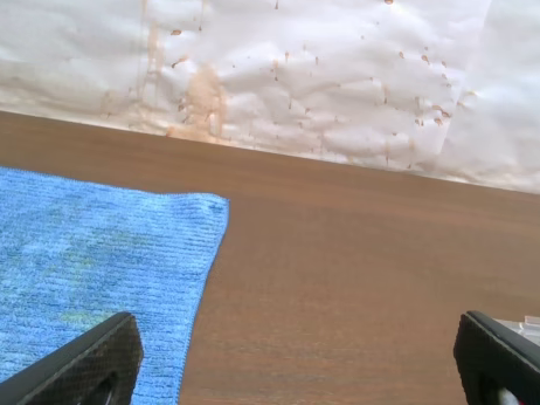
### Relative to the hand, does the cloth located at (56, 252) fall on the left or right?
left

### remaining gripper advance to the cloth in centimeters? Number only.
20

